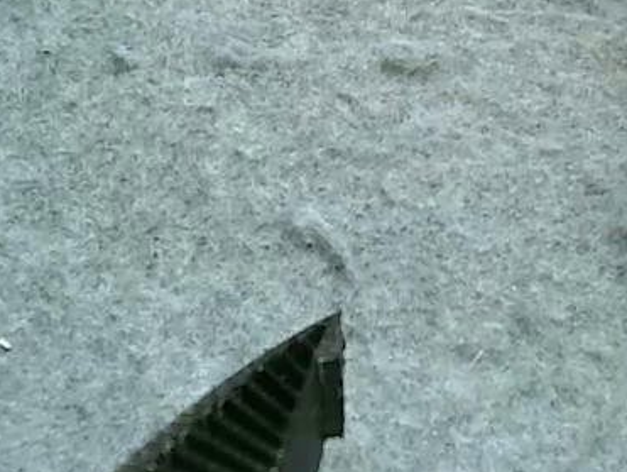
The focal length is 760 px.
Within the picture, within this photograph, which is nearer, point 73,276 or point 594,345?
point 594,345

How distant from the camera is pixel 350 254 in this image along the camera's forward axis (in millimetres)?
176

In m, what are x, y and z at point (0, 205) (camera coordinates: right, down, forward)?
(-0.074, -0.007, 0.191)

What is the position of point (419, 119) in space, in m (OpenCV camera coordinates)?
(0.026, -0.028, 0.181)

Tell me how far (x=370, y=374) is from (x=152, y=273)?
56 millimetres

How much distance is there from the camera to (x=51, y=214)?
0.620ft

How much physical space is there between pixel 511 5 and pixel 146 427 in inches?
5.17

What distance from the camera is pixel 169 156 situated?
18.8cm

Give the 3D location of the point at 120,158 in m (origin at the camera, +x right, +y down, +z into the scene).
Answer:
(-0.046, -0.019, 0.190)

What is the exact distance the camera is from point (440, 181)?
0.581 ft

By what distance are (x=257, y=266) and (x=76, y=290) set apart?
42mm

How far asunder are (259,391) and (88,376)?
0.080 m

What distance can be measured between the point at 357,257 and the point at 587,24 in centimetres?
8.1

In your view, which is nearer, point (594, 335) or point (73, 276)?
point (594, 335)

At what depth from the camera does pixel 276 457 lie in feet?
0.328

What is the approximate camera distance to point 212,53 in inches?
7.61

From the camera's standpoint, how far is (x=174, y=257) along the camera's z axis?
0.597 ft

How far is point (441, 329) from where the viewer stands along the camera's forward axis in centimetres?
16.9

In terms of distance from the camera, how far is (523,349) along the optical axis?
0.165 metres

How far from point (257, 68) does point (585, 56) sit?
0.080m
